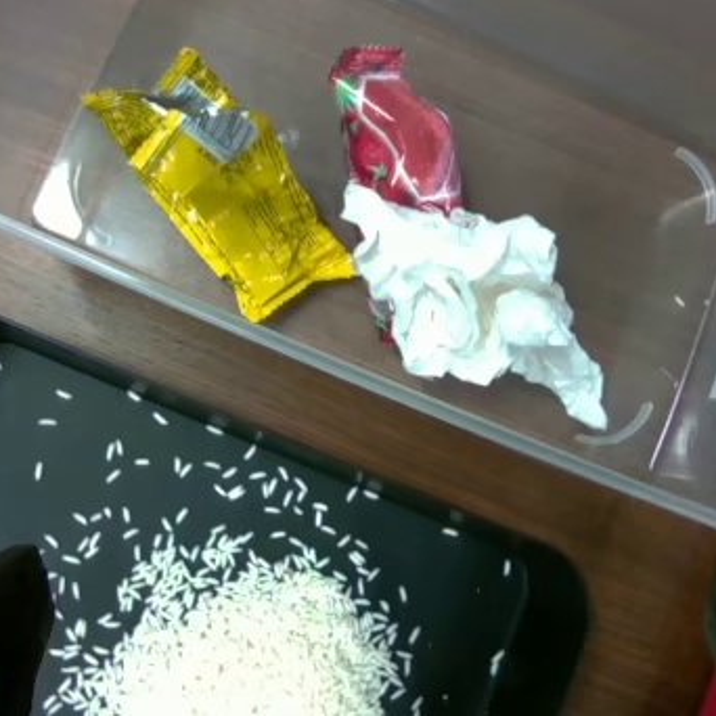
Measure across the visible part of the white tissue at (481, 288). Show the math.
Real span ≈ 6.1 cm
Edge pixels: (455, 375), (501, 223)
Span in pixels = √((501 - 455)² + (375 - 223)²) = 159 px
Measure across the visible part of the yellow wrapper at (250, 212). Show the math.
Real span ≈ 9.3 cm
Edge pixels: (157, 85), (304, 285)
Span in pixels = √((304 - 157)² + (285 - 85)²) = 248 px
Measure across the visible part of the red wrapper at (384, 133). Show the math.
Real span ≈ 4.1 cm
Edge pixels: (345, 142), (448, 119)
Span in pixels = √((448 - 345)² + (142 - 119)²) = 106 px
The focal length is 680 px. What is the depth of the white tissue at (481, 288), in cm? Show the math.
Depth = focal length · real span / span in pixels = 680 · 6.1 / 159 = 26.1 cm
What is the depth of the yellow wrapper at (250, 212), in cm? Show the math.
Depth = focal length · real span / span in pixels = 680 · 9.3 / 248 = 25.5 cm
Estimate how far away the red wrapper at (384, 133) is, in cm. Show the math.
Depth = focal length · real span / span in pixels = 680 · 4.1 / 106 = 26.3 cm
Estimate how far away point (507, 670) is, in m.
0.28
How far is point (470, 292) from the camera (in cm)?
24.5
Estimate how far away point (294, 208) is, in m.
0.27
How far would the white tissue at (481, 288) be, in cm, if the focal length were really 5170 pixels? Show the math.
Depth = focal length · real span / span in pixels = 5170 · 6.1 / 159 = 198.3 cm
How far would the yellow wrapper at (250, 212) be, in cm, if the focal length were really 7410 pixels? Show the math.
Depth = focal length · real span / span in pixels = 7410 · 9.3 / 248 = 277.9 cm
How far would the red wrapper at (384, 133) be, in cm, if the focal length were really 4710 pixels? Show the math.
Depth = focal length · real span / span in pixels = 4710 · 4.1 / 106 = 182.2 cm
